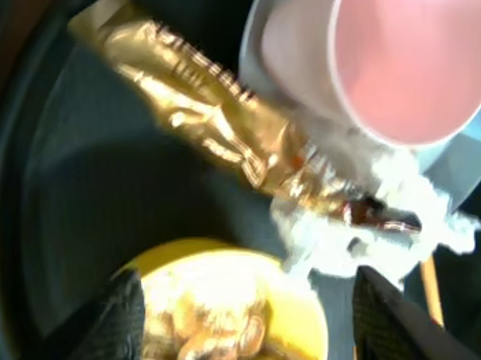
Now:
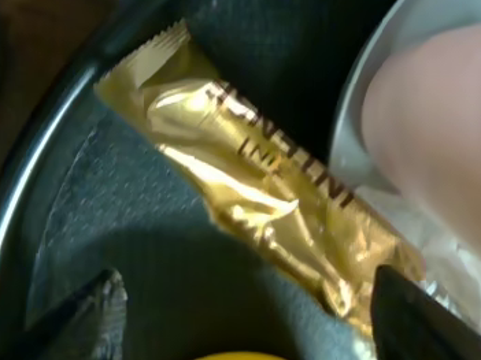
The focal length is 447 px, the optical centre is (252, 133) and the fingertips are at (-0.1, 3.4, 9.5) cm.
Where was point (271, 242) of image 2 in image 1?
[204, 139]
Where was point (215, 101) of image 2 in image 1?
[154, 35]
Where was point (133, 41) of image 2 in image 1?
out of view
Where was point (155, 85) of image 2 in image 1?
[110, 26]
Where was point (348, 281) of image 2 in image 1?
[260, 159]
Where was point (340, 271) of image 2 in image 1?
[254, 153]
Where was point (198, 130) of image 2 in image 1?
[142, 57]
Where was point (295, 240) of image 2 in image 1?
[220, 135]
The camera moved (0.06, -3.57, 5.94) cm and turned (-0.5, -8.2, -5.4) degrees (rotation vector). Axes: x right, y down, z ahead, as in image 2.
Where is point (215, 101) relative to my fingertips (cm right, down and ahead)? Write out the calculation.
Same point in image 1: (154, 35)
Lens distortion: small
With the camera's turn undone = (154, 35) rotated by (0.5, 8.2, 5.4) degrees = (229, 27)
Parallax in y = 27 - 101 = -74 px
Pixels from centre = 27 - 133 = -106 px
Depth = (focal length × move down - pixels from centre × move ahead) / parallax = (447 × (-3.57) - (-106) × 5.94) / (-74) = (-1595.79 - (-629.64)) / (-74) = -966.15 / (-74) = 13.1 cm
Right of the camera = (x - centre x) × depth / focal length = (215 - 252) × 13.1 / 447 = -1.1 cm
Down from the camera = (y - centre y) × depth / focal length = (101 - 133) × 13.1 / 447 = -0.9 cm
Offset = (right, down, depth) - fingertips = (-1.1, -0.9, 13.1) - (-0.1, 3.4, 9.5) = (-1.0, -4.3, 3.6) cm
If I closed now, would that point be between the fingertips? no
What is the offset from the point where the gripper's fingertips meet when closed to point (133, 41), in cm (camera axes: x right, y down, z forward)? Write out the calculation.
Same point in image 1: out of view, so can't triangulate
Depth ≈ 13.3 cm
Right of the camera = (x - centre x) × depth / focal length = (133 - 252) × 13.3 / 447 = -3.5 cm
Down from the camera = (y - centre y) × depth / focal length = (41 - 133) × 13.3 / 447 = -2.7 cm
Offset = (right, down, depth) - fingertips = (-3.5, -2.7, 13.3) - (-0.1, 3.4, 9.5) = (-3.4, -6.1, 3.8) cm
If I closed now, would that point be between the fingertips? no
